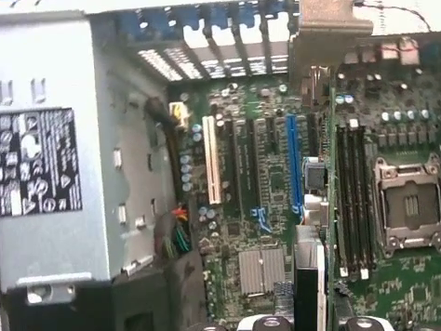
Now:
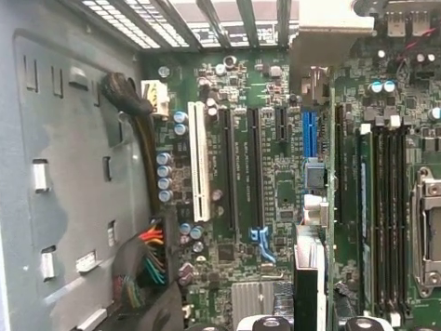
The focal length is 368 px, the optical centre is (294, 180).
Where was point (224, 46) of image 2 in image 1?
[227, 77]
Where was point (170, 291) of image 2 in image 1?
[194, 252]
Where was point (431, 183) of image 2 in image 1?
[385, 169]
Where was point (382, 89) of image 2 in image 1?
[344, 101]
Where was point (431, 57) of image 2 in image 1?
[378, 76]
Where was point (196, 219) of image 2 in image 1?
[211, 202]
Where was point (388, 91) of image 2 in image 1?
[348, 102]
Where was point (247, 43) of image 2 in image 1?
[243, 73]
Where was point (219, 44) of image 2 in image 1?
[223, 75]
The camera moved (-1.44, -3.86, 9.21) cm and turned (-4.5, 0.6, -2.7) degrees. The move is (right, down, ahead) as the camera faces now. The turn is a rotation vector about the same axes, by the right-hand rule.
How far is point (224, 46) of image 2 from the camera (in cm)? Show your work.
Same point in image 1: (227, 77)
Lens distortion: small
Without the rotation = (227, 77) rotated by (4.5, -0.6, 2.7) degrees = (227, 42)
Shift in y = 42 - 46 = -4 px, too small to triangulate
Estimated depth: about 26.5 cm
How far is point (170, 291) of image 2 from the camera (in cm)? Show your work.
Same point in image 1: (194, 252)
Lens distortion: small
Without the rotation = (194, 252) rotated by (4.5, -0.6, 2.7) degrees = (188, 218)
Shift in y = 218 - 291 = -73 px
Pixels from centre = 218 - 180 = 38 px
Depth = (focal length * move down - pixels from centre * move ahead) / shift = (368 * (-3.86) - 38 * 9.21) / (-73) = (-1420.48 - 349.98) / (-73) = -1770.46 / (-73) = 24.3 cm
